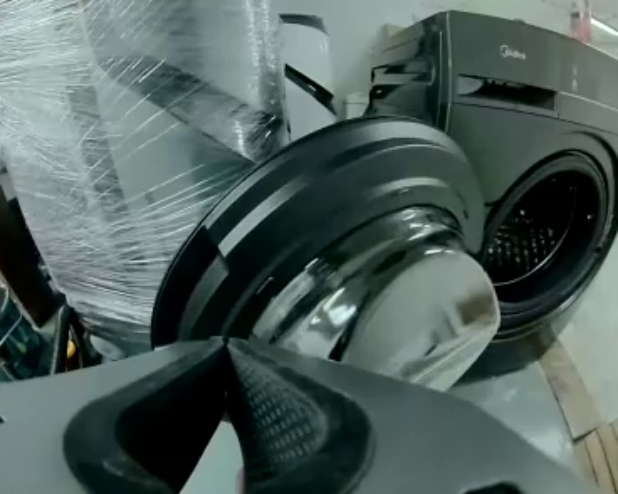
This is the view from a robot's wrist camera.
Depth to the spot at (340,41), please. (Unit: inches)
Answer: It's roughly 52.5 inches from the lens.
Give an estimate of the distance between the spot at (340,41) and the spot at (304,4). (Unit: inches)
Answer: Straight line: 12.4 inches.
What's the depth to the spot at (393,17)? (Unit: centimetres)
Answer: 129.2 centimetres or so.
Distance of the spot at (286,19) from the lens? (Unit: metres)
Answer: Looks like 0.873 metres.
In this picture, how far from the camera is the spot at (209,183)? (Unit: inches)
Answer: Its depth is about 14.8 inches.
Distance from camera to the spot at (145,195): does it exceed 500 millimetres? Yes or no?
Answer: no
